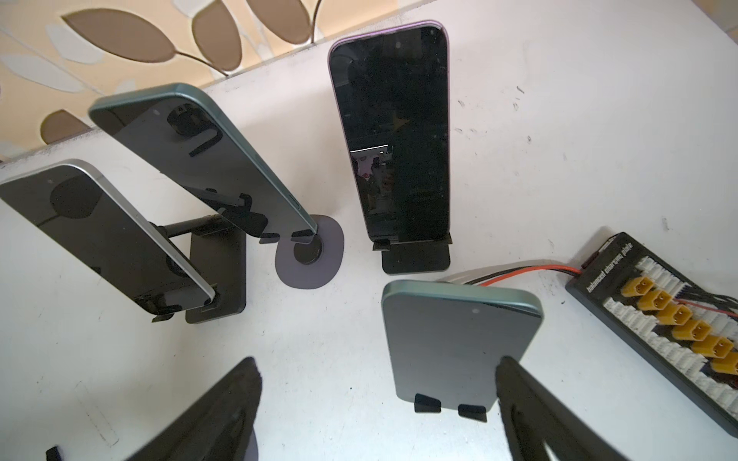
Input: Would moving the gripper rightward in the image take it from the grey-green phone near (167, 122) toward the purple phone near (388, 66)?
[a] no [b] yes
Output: b
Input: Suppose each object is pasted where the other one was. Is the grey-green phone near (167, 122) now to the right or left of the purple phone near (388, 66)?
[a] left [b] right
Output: b
